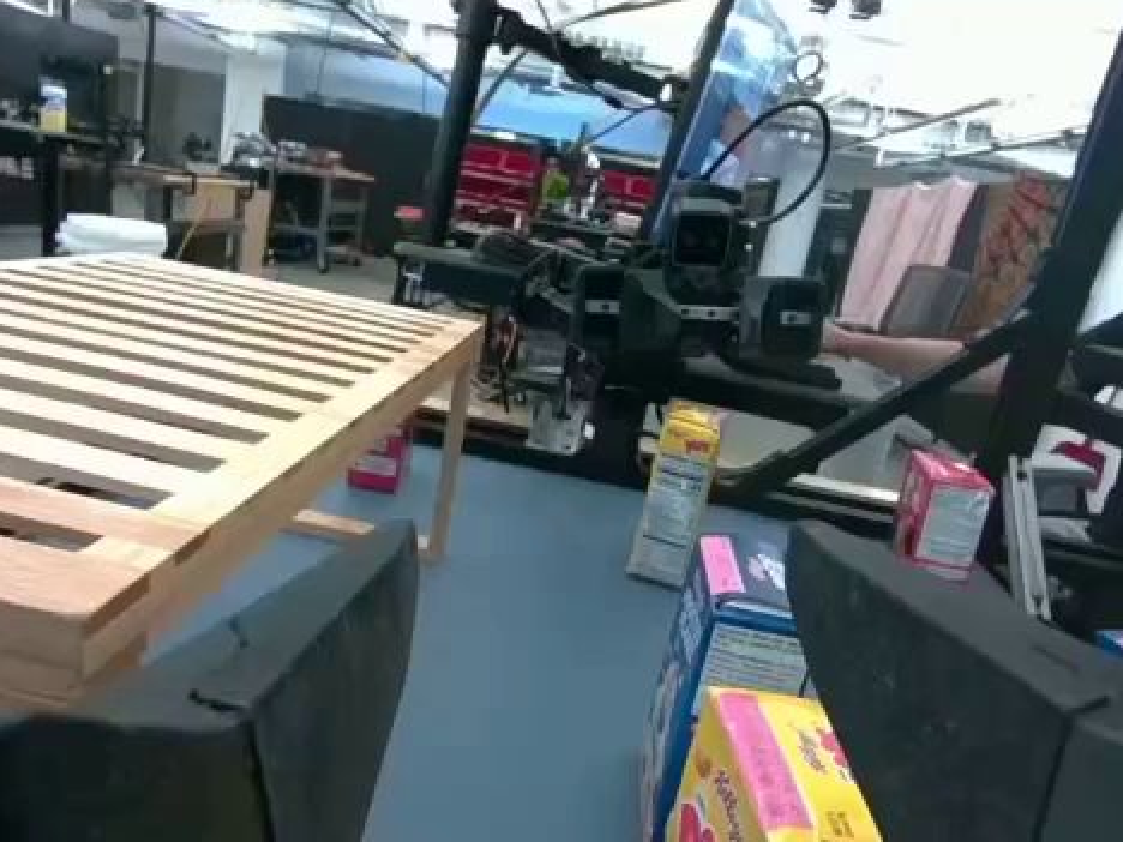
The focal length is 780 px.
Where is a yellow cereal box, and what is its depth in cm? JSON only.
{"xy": [697, 423], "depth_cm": 56.2}
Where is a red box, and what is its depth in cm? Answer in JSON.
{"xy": [946, 492], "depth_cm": 53.2}
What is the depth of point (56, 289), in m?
0.368
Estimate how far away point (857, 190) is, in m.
4.596
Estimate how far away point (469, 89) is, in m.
1.215
